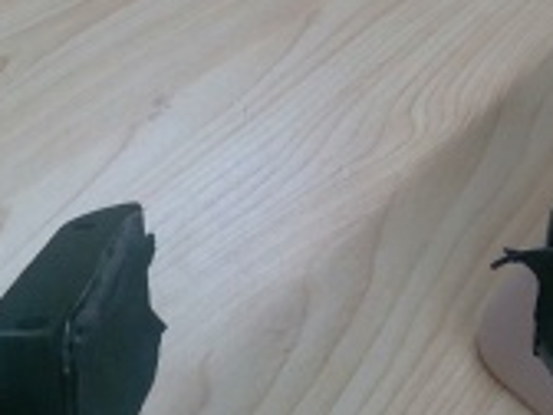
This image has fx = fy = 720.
Operator: What's the depth to the spot at pixel (386, 347)? Answer in centimetres. Tell me briefly.
Robot: Depth: 26.3 cm.
Operator: Length of the straight line joining the spot at pixel (57, 159) and the spot at pixel (255, 139)? Answer in centimetres. Tell me briefly.
Robot: About 8.1 cm, straight-line.
Operator: How far off is the spot at pixel (57, 337) from the spot at pixel (110, 390)? Answer in centimetres. Tell me briefly.
Robot: Approximately 1.3 cm.
Operator: How far does the camera sit from the spot at pixel (452, 44)? Answer in centimetres. Tell me briefly.
Robot: Depth: 35.8 cm.
Operator: What's the distance from my viewpoint to the spot at pixel (57, 337)? Answer in centimetres. Tell me briefly.
Robot: Roughly 7.4 cm.
